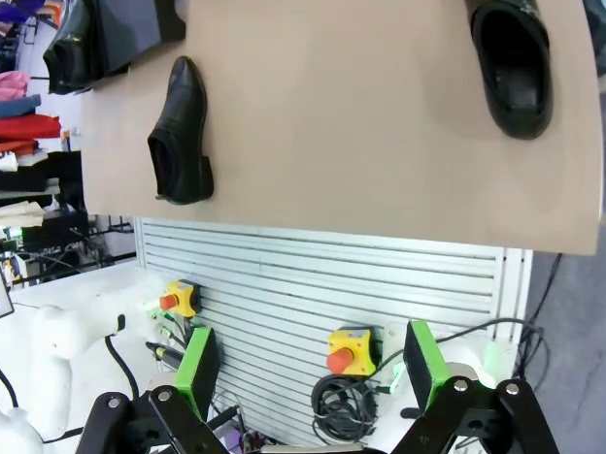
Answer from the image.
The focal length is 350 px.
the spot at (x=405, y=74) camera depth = 400 millimetres
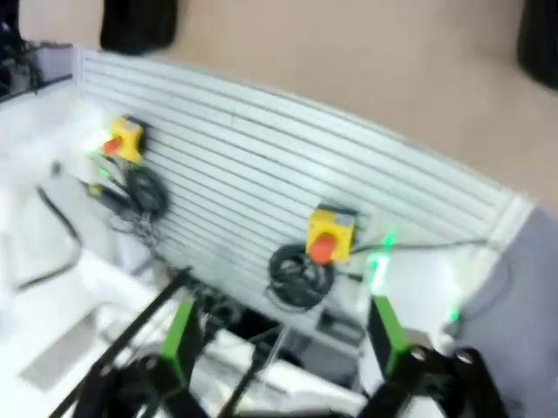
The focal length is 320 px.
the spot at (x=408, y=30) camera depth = 255 millimetres
